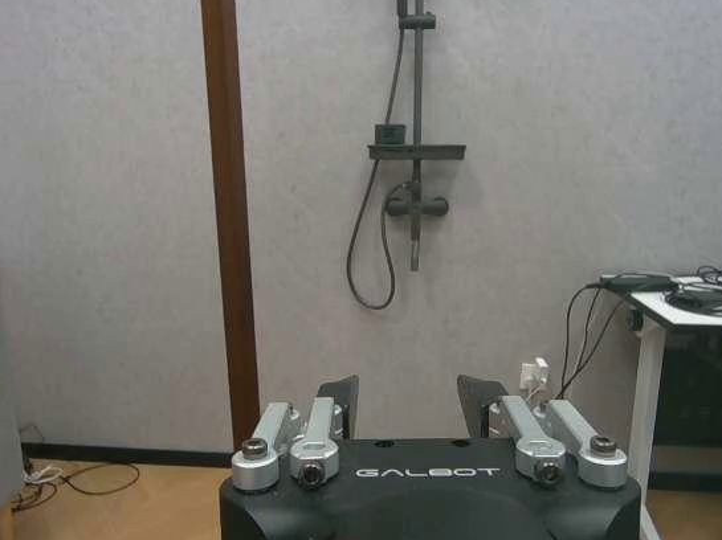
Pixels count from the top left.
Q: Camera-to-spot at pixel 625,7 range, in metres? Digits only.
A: 1.17
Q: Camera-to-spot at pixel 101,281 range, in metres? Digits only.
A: 1.45
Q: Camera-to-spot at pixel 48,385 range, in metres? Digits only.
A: 1.53
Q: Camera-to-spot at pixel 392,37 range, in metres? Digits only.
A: 1.24
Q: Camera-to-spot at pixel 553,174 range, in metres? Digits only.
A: 1.26
